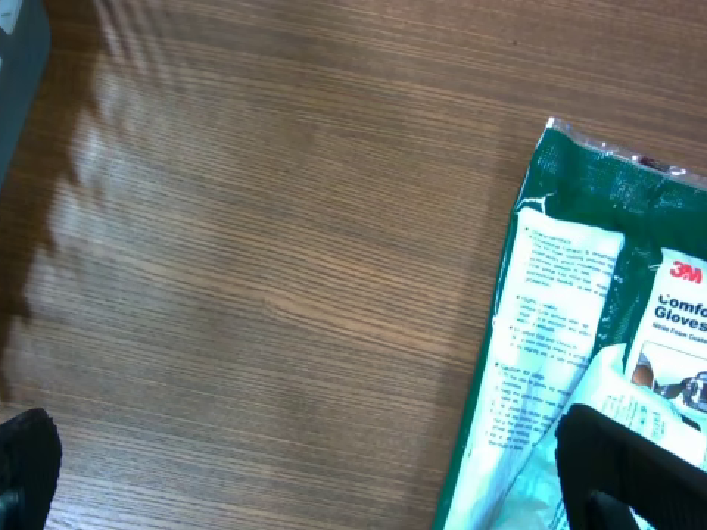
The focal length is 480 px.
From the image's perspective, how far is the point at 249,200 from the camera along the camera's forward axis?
0.240m

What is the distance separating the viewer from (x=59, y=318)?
224 mm

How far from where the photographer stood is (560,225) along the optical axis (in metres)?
0.246

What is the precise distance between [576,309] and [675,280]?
0.052 m

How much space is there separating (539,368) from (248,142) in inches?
7.14

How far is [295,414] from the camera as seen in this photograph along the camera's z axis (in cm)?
23.4

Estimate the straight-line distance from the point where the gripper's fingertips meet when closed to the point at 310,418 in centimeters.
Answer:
14.6

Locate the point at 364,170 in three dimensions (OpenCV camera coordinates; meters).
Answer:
(0.005, -0.049, 0.248)

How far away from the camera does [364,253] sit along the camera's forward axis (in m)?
0.244

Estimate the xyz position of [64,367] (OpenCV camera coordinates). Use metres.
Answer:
(-0.143, 0.051, 0.222)

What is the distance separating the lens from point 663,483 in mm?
73

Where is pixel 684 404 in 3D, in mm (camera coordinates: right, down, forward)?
(157, 67, 242)

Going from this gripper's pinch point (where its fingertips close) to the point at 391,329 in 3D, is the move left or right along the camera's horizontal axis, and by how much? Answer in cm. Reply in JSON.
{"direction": "right", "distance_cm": 2.8}

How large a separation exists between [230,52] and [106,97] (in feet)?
0.224

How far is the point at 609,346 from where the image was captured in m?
0.241

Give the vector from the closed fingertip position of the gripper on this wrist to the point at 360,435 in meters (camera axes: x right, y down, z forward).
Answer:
(0.012, 0.050, 0.142)

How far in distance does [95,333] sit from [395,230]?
15.9cm

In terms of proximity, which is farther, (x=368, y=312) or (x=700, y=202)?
(x=700, y=202)

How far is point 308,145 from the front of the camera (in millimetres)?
246

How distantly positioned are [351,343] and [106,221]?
13.8cm

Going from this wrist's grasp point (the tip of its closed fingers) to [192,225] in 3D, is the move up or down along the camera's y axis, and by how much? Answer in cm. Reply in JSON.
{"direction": "up", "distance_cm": 5.4}

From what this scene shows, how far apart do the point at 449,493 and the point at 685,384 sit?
0.125 metres

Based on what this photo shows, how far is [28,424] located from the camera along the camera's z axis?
79 mm

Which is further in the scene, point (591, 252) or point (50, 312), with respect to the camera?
point (591, 252)
